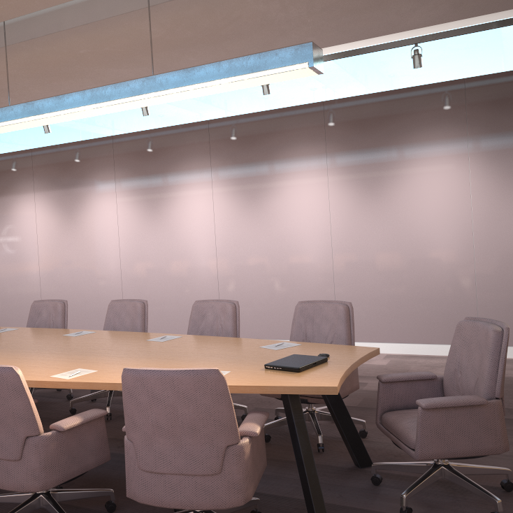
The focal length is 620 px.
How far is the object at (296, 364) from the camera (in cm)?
352.2
